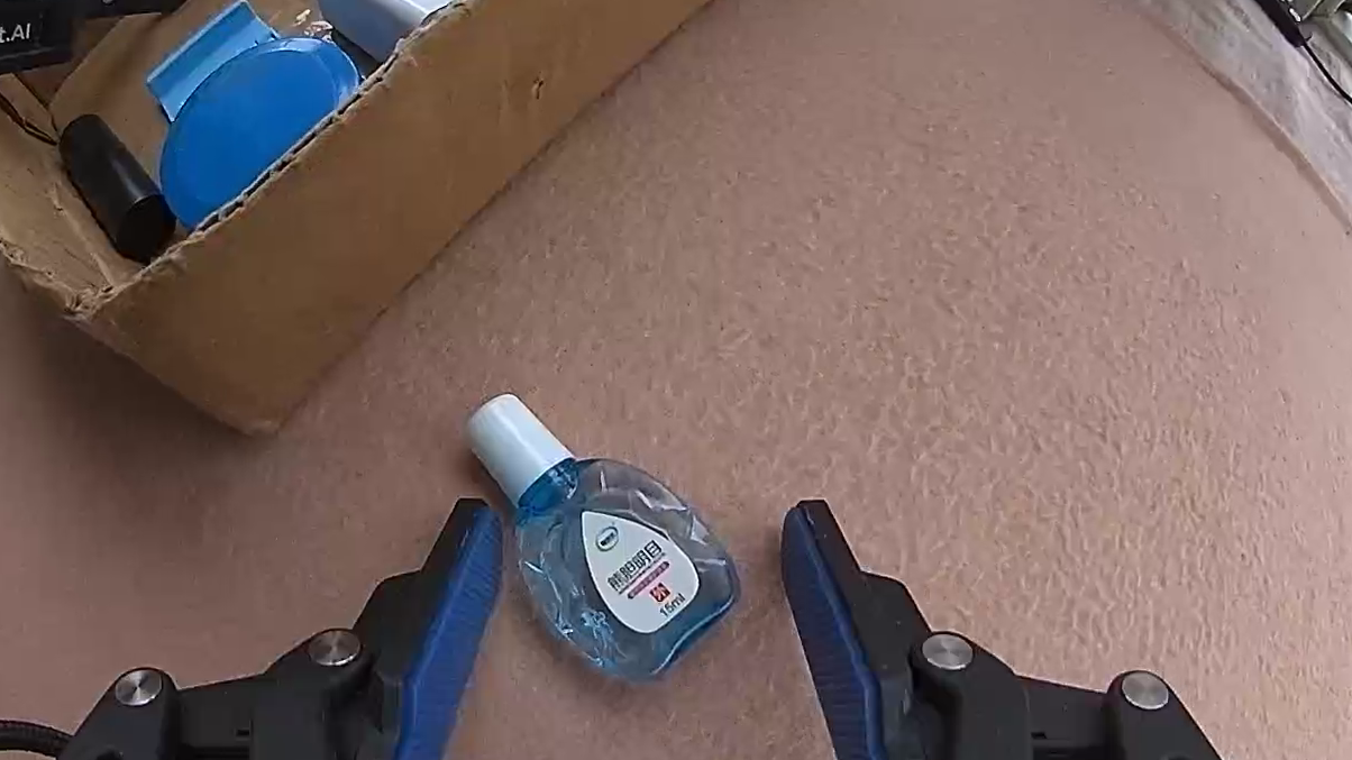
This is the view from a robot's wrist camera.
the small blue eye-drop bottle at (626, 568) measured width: 0.03 meters.
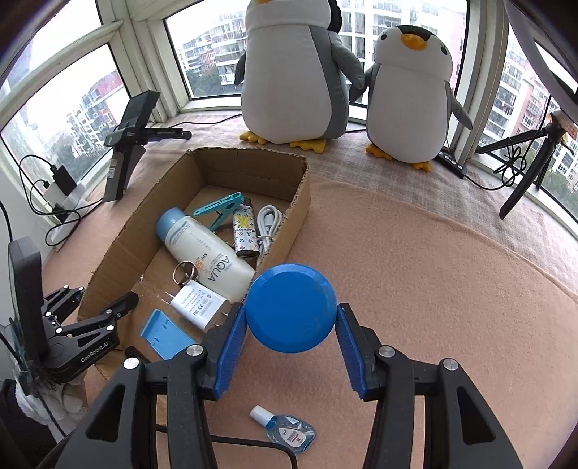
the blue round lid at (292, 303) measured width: 0.05 meters.
